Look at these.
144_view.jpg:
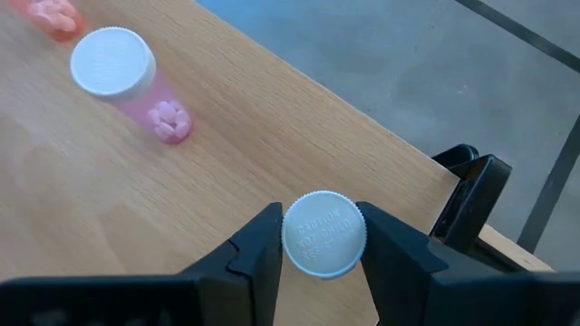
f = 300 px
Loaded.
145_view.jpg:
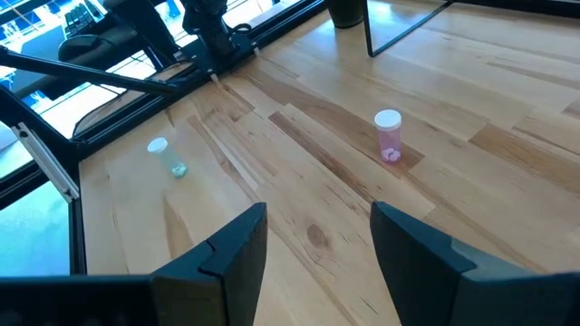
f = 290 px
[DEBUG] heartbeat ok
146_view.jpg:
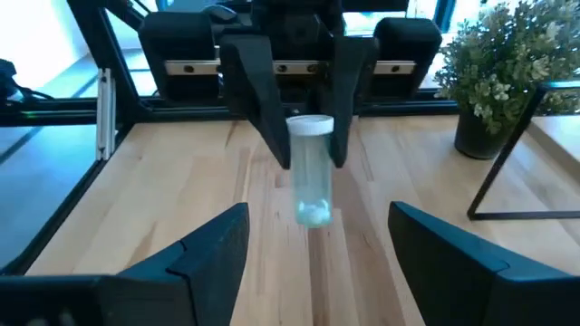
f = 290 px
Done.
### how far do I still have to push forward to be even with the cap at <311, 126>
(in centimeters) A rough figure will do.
6

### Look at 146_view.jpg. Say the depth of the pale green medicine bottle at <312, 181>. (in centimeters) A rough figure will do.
17

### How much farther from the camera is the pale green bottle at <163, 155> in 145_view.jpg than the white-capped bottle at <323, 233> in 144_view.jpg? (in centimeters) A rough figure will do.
31

